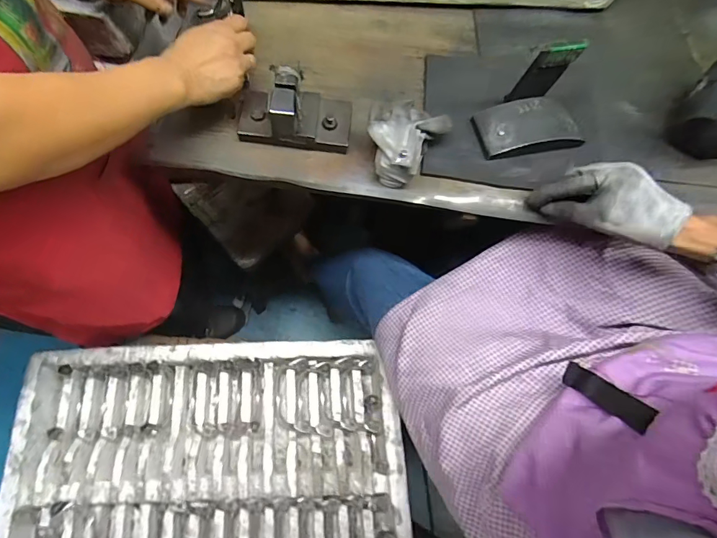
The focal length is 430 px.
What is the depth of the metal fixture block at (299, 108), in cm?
48.9
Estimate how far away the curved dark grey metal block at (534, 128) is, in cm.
49.8
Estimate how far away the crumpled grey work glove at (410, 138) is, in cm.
48.2
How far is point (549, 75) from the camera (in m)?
0.457
